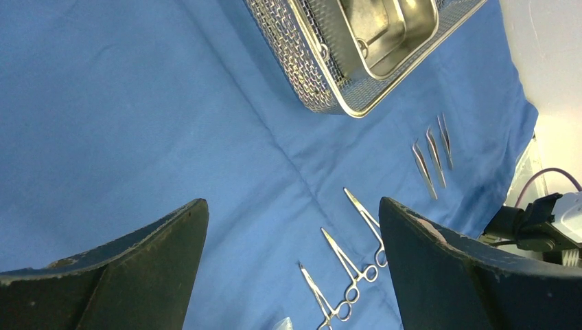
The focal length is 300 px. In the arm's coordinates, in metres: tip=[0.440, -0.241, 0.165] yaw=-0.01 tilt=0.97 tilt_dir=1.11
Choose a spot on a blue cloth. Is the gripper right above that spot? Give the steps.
Blue cloth: at (156, 118)
Going straight down, the gripper lands at: (206, 179)
Gap right in the picture ~ -0.042 m
Gap up in the picture ~ 0.054 m
Picture right, in the arm's axes = (cos(yaw), sin(yaw)) = (cos(-0.01), sin(-0.01)) = (1.000, -0.010)
Picture up, in the arm's axes = (-sin(yaw), cos(yaw)) = (0.010, 1.000)
Move = gap right * picture right + gap up * picture up = -0.042 * (1.000, -0.010) + 0.054 * (0.010, 1.000) = (-0.041, 0.054) m
Goal = tip + move = (0.440, -0.241) + (-0.041, 0.054) = (0.399, -0.187) m
Length of the move = sqrt((-0.041)**2 + 0.054**2) = 0.068 m
Lined up (within 0.02 m)? 0.068 >= 0.02, so no
